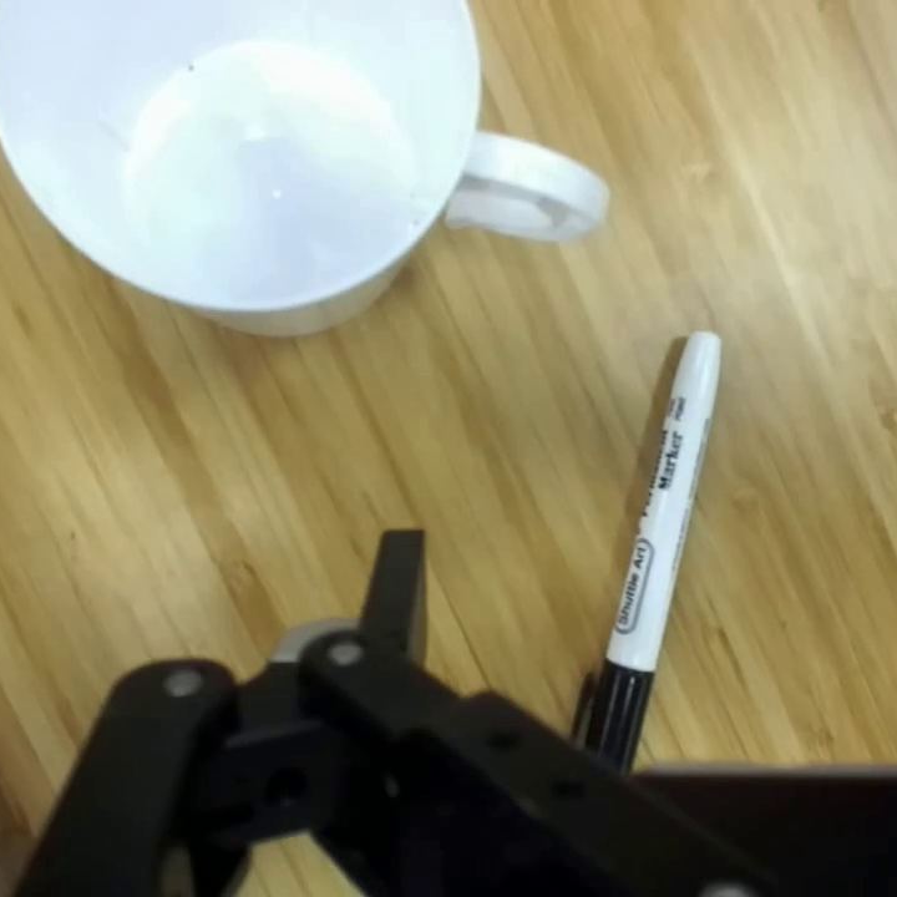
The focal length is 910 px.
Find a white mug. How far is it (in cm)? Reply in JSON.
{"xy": [246, 147], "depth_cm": 15.7}
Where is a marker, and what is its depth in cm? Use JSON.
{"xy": [617, 705], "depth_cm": 22.5}
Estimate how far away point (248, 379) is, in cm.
21.6
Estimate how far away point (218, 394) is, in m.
0.215
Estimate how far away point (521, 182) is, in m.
0.153
